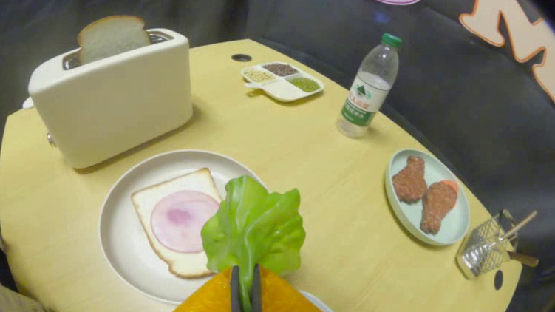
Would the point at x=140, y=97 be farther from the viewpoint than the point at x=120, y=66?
Yes.

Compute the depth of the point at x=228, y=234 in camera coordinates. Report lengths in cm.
14.7 cm.

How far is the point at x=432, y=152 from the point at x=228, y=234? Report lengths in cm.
62.8 cm.

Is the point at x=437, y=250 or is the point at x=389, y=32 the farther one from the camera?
The point at x=389, y=32.

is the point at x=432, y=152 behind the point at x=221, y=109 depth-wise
Yes.

